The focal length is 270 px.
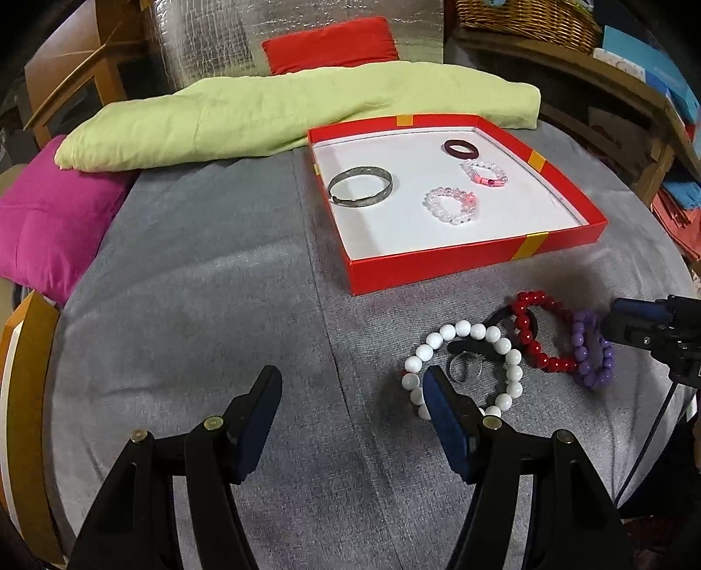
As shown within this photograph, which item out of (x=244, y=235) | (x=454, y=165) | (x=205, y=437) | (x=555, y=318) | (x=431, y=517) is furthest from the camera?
(x=454, y=165)

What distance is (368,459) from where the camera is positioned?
0.120m

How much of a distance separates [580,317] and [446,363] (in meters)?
0.102

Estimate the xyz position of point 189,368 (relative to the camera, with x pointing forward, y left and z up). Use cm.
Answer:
(15.6, 11.0, -4.6)

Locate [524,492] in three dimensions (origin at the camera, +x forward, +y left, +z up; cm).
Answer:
(9.7, -9.7, -10.6)

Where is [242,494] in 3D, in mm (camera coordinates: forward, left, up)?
(110, 58, -105)

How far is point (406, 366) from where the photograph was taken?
0.142m

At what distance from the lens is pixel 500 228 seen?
19.9cm

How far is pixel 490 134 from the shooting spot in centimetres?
30.5

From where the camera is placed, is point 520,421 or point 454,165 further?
point 454,165

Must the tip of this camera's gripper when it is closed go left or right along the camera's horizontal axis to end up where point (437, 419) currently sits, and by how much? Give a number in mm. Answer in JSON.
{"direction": "right", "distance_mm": 34}

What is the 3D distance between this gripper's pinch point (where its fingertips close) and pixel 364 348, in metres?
0.028

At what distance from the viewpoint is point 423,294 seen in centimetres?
17.3

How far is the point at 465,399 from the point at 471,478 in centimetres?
3.1

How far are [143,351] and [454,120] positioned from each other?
47.5 centimetres

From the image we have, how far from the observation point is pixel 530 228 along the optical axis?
0.199 meters

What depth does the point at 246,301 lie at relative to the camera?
0.607 feet

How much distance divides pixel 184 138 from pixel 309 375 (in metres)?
0.357

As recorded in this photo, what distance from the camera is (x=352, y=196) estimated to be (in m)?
0.236

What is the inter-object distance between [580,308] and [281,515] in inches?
9.54

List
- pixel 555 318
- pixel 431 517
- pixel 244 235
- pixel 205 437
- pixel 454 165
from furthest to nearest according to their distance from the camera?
pixel 454 165 → pixel 244 235 → pixel 555 318 → pixel 431 517 → pixel 205 437

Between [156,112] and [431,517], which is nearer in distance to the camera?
[431,517]

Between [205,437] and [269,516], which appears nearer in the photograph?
[205,437]

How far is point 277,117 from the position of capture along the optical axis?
30.0cm

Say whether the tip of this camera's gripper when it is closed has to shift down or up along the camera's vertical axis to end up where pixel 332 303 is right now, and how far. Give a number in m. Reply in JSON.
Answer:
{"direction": "up", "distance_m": 0.033}

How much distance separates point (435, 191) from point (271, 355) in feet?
0.648

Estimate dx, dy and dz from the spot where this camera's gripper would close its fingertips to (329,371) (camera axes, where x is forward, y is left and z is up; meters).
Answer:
(0.020, 0.012, -0.005)
